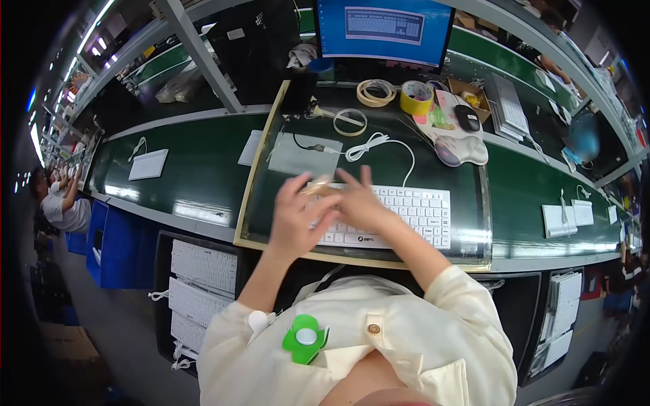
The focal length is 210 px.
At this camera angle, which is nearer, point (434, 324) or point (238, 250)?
point (434, 324)

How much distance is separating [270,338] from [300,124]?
22.82 inches

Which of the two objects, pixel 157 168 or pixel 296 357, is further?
pixel 157 168

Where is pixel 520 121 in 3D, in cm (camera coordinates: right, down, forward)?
(67.2, -30.8, 48.8)

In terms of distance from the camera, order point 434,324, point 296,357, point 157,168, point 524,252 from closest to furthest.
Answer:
1. point 296,357
2. point 434,324
3. point 524,252
4. point 157,168

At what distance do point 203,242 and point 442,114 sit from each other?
789mm

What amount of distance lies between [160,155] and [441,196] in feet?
3.28

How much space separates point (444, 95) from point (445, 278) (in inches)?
20.22

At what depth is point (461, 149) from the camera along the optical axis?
0.43m

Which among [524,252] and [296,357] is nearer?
[296,357]

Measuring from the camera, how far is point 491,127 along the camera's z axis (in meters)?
0.58

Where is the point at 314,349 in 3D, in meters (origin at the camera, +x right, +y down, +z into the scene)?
(-0.024, 0.163, 0.197)

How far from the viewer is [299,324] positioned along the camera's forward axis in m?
0.23

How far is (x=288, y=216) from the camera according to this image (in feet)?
0.97

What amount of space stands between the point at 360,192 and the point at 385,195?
0.243ft

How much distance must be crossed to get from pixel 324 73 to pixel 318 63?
43 mm

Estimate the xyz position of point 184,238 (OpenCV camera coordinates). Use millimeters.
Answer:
(-514, 109, 567)

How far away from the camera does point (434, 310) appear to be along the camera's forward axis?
229mm

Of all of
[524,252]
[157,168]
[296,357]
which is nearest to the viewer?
[296,357]

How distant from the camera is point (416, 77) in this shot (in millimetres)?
671

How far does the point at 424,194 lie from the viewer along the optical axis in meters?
0.41

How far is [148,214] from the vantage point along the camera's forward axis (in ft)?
1.80

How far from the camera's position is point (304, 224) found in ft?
0.97
